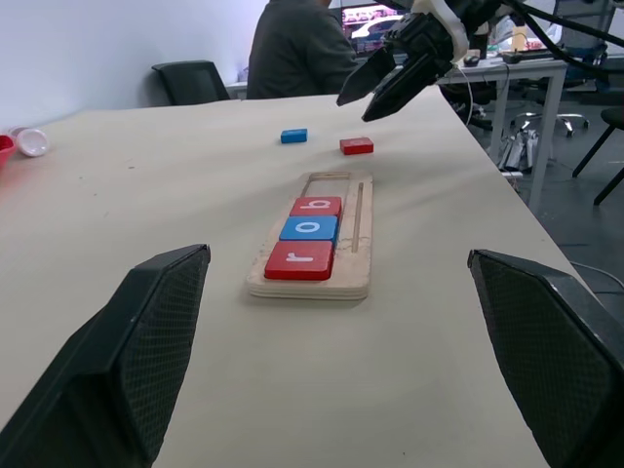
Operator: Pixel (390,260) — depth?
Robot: Approximately 19.9 cm
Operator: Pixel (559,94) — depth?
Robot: Approximately 124.4 cm
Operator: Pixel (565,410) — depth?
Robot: Approximately 6.3 cm
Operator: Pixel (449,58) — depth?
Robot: Approximately 29.7 cm
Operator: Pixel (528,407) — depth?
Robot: Approximately 7.4 cm
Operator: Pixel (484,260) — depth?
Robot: Approximately 9.4 cm
